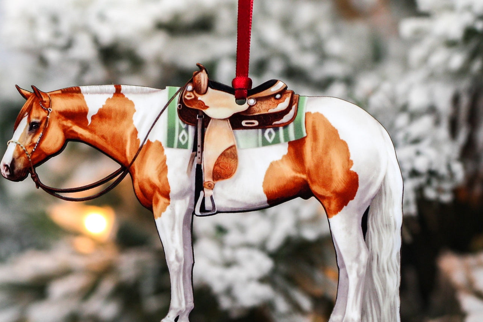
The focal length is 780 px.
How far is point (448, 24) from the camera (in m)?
0.255
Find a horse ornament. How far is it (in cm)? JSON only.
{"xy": [236, 175], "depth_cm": 19.2}
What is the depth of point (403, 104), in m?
0.263
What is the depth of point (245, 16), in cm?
18.4
